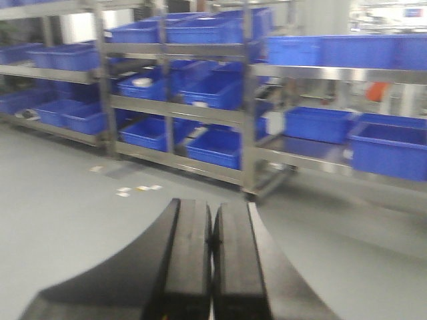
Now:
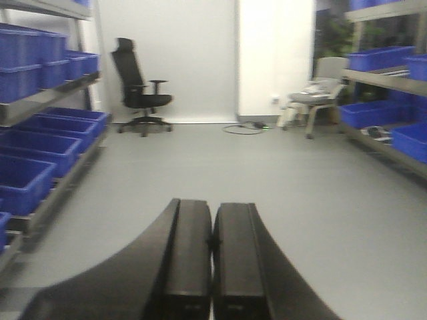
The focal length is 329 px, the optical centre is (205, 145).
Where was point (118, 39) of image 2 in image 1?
out of view
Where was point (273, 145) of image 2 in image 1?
hidden
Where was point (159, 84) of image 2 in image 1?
out of view
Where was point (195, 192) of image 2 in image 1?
[43, 191]
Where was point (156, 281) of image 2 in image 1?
on the gripper
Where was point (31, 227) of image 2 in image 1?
out of view
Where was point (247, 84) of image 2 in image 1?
hidden
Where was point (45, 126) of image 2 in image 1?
out of view
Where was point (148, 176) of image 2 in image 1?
out of view
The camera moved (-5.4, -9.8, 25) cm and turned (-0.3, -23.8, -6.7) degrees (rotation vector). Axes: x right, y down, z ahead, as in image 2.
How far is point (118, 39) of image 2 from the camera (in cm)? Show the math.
Same point in image 1: out of view, so can't triangulate
Depth ≈ 385.5 cm
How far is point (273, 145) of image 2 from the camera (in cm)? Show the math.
Same point in image 1: hidden, so can't triangulate
Depth ≈ 326.4 cm
